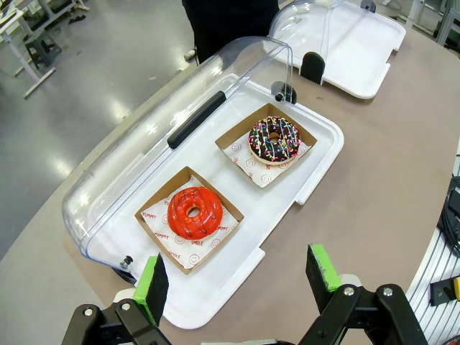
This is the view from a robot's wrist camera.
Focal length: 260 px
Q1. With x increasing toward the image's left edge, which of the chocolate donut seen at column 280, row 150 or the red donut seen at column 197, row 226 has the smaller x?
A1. the chocolate donut

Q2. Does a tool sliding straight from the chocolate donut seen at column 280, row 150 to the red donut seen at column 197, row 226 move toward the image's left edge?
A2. yes

